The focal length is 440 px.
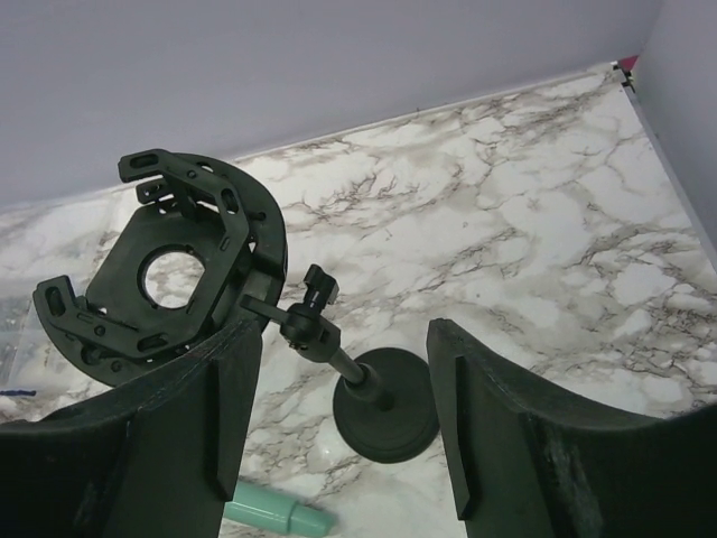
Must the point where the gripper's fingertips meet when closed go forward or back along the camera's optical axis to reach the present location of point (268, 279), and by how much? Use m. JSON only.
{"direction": "forward", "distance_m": 0.043}

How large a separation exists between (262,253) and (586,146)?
1.502 feet

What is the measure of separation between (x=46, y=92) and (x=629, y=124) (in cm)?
65.7

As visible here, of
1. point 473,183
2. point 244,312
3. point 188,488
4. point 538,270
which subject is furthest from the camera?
point 473,183

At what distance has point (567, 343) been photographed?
0.43 m

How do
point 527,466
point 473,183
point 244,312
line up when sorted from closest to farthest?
1. point 527,466
2. point 244,312
3. point 473,183

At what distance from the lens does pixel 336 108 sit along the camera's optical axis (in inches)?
21.84

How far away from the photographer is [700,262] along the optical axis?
16.93 inches

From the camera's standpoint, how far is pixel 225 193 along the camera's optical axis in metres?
0.18

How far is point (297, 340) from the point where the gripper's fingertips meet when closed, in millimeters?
44

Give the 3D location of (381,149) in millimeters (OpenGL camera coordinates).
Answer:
(25, 155, -559)

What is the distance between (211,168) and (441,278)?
1.074 ft

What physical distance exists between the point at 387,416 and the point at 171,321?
298 mm

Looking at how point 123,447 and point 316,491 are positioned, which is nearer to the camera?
point 123,447

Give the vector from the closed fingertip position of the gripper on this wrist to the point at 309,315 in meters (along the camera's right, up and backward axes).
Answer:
(-0.016, 0.001, -0.039)

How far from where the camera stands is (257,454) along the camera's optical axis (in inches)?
17.53

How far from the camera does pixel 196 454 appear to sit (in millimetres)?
88

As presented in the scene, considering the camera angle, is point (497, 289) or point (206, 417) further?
point (497, 289)

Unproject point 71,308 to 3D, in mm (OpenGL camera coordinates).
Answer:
(-105, -14, -158)

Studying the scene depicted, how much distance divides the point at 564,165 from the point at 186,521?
1.711 ft

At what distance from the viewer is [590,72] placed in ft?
1.78

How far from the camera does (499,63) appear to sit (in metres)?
0.53

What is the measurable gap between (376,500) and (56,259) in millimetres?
525

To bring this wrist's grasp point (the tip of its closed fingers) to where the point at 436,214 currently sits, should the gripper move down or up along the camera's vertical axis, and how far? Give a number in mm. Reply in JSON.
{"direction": "up", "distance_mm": 85}

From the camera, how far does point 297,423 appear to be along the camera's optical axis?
0.45 meters

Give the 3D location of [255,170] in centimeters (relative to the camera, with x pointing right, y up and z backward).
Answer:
(-14.1, 13.4, -58.6)

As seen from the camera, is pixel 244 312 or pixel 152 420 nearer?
pixel 152 420
